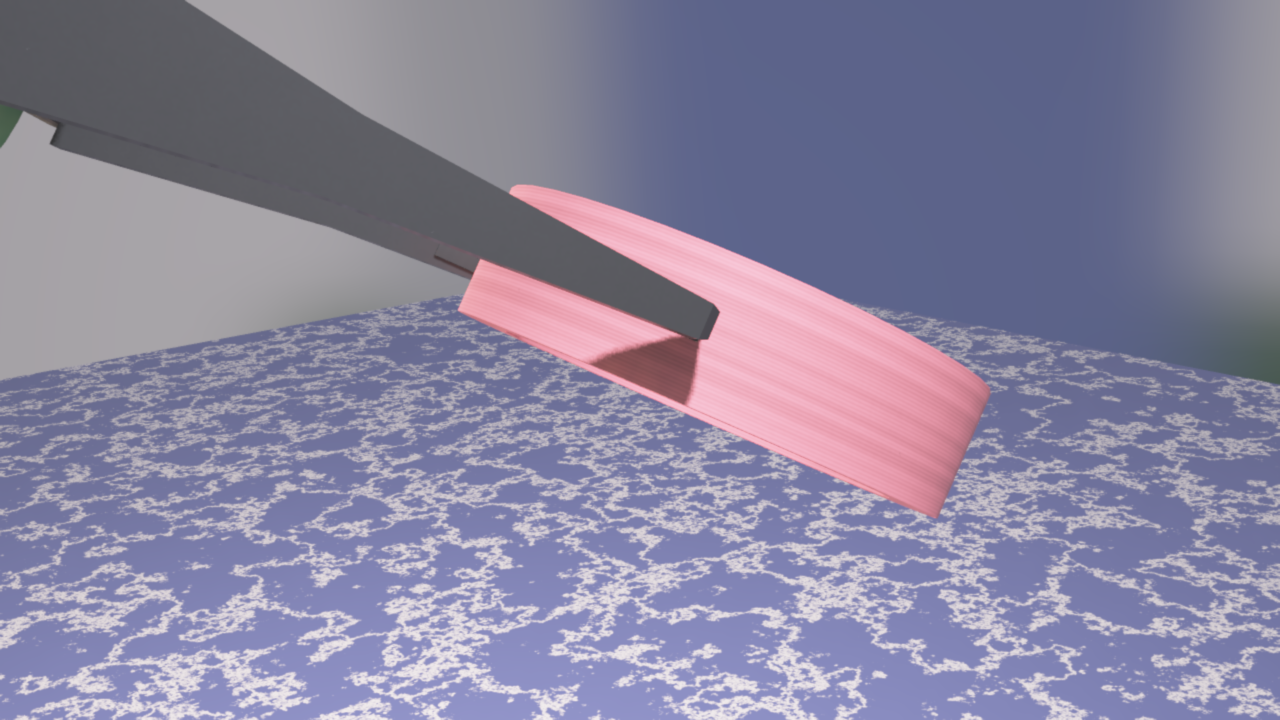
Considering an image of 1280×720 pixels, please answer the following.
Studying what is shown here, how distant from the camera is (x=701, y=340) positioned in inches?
8.45

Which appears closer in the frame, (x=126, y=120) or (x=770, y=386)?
(x=126, y=120)

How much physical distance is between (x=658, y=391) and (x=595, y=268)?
25mm

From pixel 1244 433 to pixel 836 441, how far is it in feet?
12.027

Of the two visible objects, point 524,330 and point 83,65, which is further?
point 524,330

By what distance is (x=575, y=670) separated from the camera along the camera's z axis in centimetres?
247.8

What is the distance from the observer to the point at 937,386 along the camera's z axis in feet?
0.745

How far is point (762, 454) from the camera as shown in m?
3.568

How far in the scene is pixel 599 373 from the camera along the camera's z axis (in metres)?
0.293

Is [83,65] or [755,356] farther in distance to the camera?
[755,356]

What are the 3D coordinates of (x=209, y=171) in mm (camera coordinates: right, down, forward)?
(-86, -38, 286)

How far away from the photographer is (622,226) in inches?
8.71

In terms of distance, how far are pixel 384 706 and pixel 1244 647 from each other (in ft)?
4.829

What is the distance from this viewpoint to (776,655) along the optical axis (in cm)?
250.1

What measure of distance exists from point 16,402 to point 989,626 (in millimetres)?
3112

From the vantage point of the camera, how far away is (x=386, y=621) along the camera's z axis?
8.878 feet

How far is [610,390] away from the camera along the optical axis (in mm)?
4196

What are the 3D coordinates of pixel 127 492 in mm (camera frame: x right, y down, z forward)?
(-1256, 325, 3493)

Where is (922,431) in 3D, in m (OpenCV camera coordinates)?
(0.045, 0.011, 0.228)

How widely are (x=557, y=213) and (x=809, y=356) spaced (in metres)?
0.048

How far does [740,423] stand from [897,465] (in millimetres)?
29
